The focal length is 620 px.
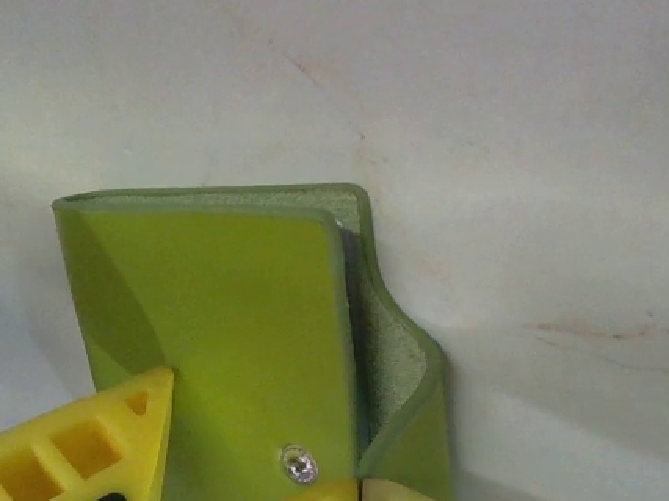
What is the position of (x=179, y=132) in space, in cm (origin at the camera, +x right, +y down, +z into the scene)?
(-3.3, -2.5, 13.3)

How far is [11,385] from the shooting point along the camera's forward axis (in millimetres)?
202

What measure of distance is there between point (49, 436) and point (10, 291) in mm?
97

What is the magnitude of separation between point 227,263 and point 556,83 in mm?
63

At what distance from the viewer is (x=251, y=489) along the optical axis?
0.130m

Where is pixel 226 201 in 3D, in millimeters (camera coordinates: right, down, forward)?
(-22, -10, 127)

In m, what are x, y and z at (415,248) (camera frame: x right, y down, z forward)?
(0.015, 0.000, 0.110)

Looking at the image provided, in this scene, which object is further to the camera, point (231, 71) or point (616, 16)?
point (231, 71)

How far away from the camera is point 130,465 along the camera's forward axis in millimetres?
108

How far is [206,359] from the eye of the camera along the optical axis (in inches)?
4.89

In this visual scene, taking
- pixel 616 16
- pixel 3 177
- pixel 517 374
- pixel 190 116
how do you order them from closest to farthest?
pixel 616 16
pixel 517 374
pixel 190 116
pixel 3 177

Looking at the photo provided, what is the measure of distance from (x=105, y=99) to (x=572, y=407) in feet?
0.387

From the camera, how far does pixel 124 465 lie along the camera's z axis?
10.7 cm

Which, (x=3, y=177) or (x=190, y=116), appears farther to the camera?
(x=3, y=177)

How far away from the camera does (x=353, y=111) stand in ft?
0.362

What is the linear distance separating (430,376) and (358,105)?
0.049 metres

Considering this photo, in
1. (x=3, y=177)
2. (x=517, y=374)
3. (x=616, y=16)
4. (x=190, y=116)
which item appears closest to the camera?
(x=616, y=16)

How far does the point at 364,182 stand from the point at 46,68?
0.294ft

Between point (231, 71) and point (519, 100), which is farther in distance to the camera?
point (231, 71)

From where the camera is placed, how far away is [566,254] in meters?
0.096

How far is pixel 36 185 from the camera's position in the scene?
16.5 centimetres

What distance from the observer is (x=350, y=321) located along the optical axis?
115mm

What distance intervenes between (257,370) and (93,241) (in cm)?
4.6
